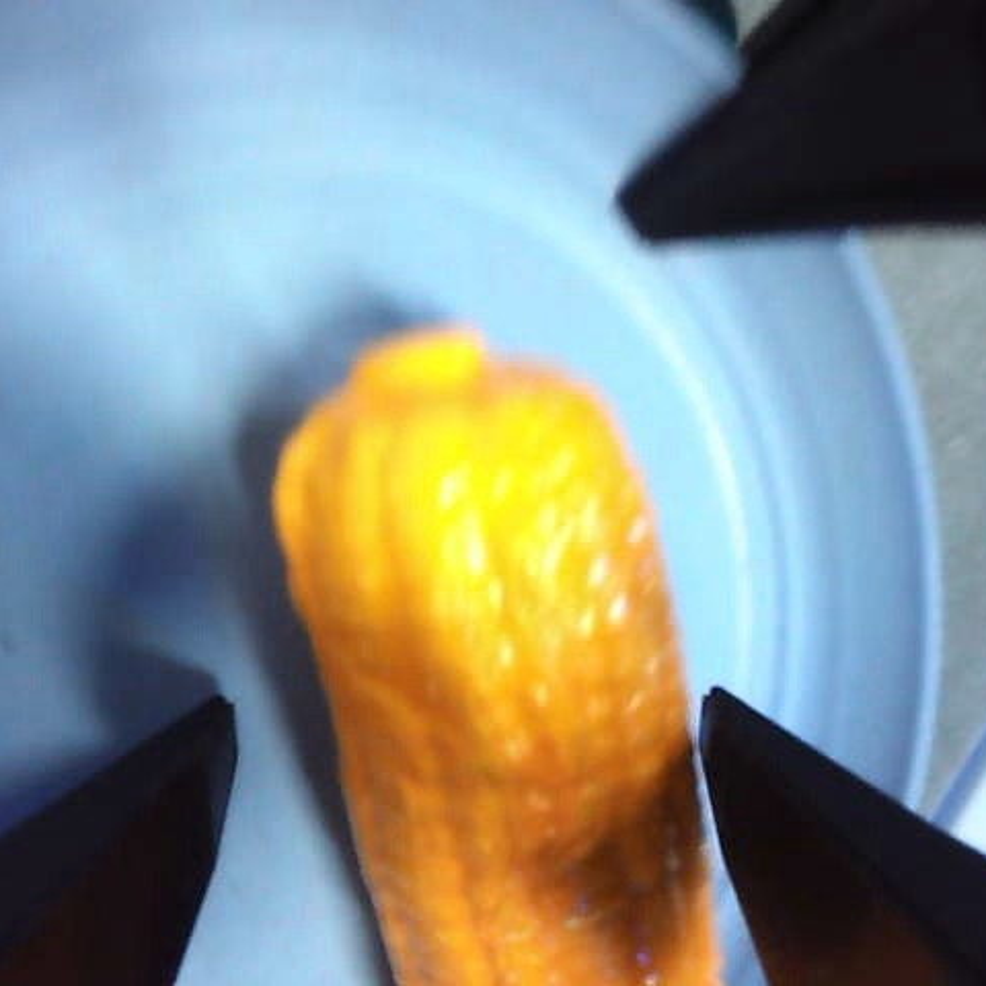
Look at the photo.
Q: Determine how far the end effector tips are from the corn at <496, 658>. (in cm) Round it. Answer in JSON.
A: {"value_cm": 2}
